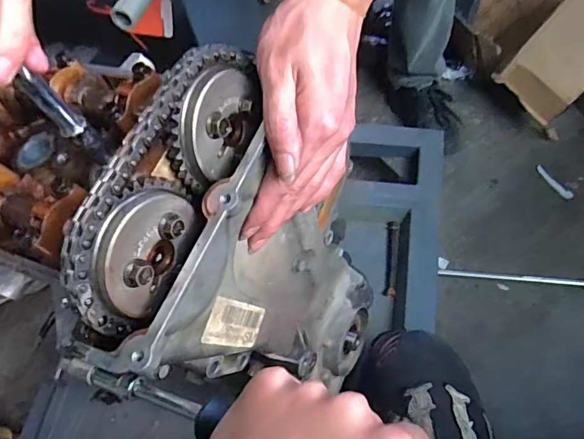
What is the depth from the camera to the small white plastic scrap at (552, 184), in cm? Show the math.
Edge pixels: (535, 168), (573, 199)
Real span across the line of sight ≈ 11.7 cm
Span in the image = √((573 - 535)² + (199 - 168)²) = 49 px
Focal length ≈ 460 px
Depth = focal length × real span / span in the image = 460 × 11.7 / 49 = 109.8 cm
